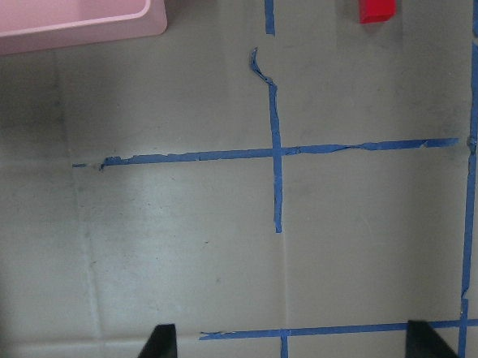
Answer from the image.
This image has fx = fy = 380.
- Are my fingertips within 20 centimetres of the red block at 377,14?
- No
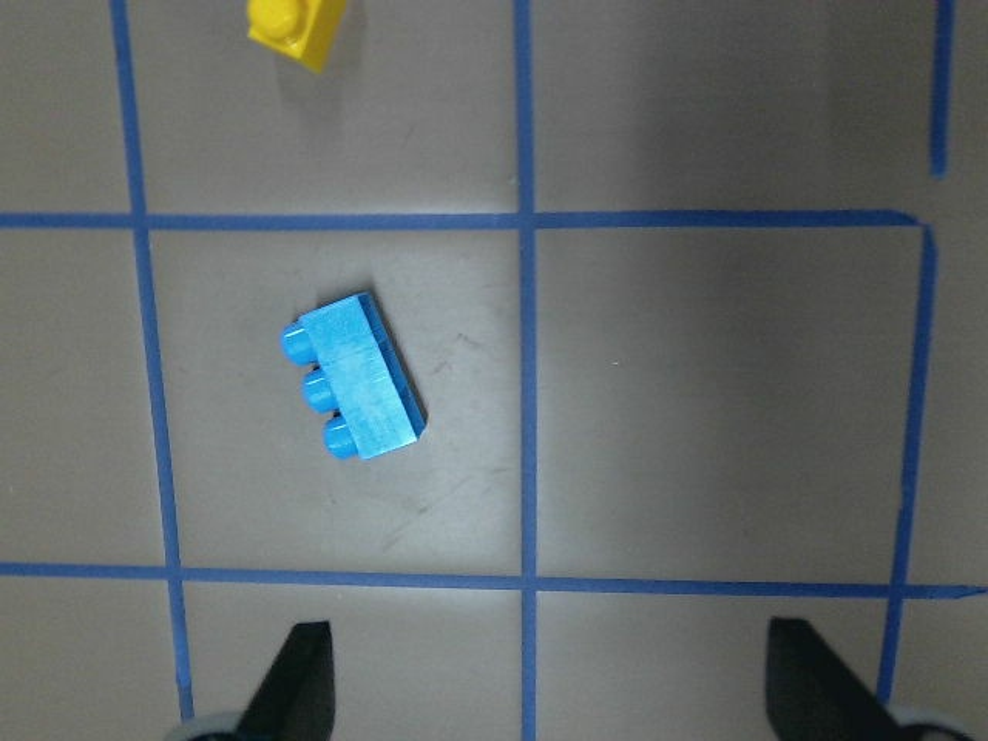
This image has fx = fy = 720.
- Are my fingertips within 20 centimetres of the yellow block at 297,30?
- No
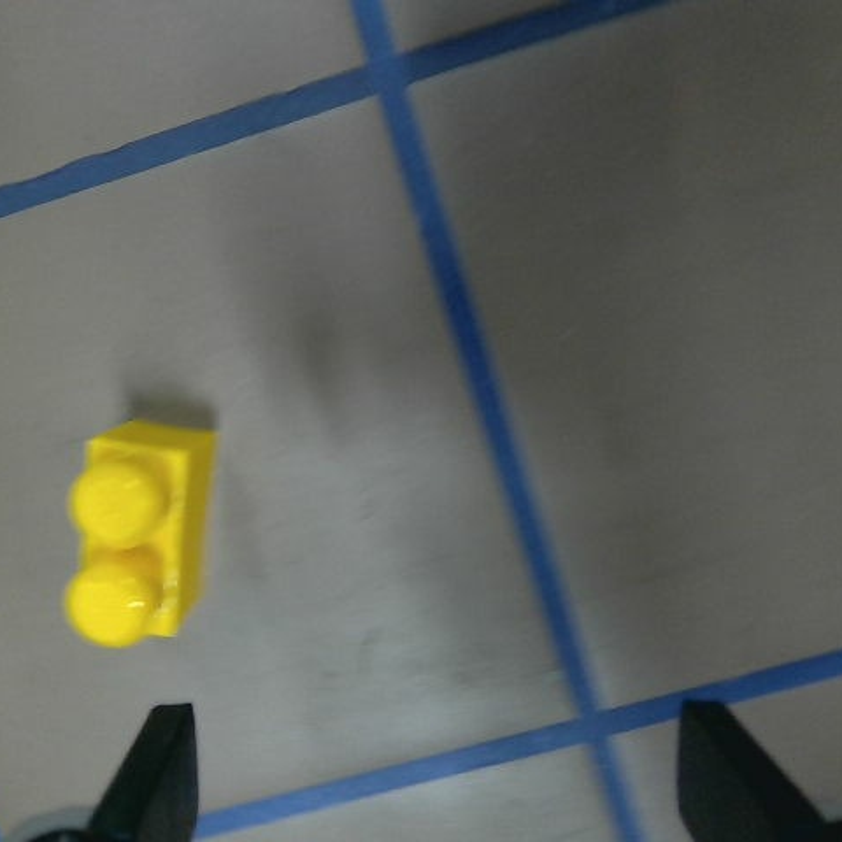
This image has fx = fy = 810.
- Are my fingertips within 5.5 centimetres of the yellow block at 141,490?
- No
